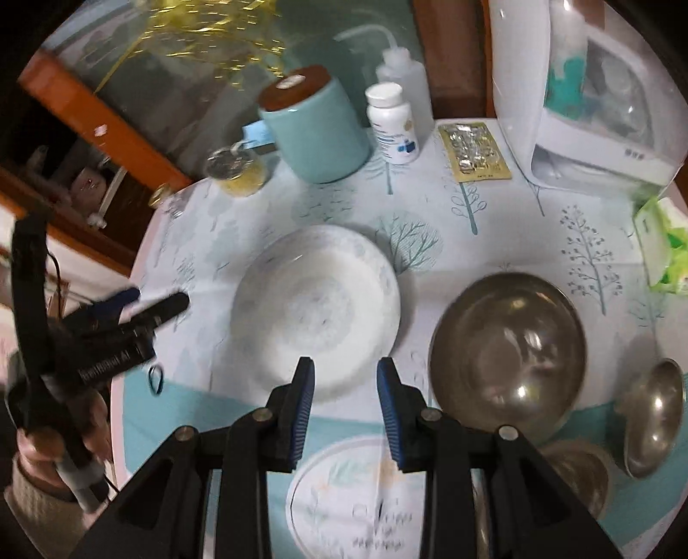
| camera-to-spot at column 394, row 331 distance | 225 millimetres. |
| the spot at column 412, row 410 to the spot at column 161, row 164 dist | 604 millimetres. |
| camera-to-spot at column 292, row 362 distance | 258 millimetres. |
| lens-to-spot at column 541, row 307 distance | 147 millimetres. |
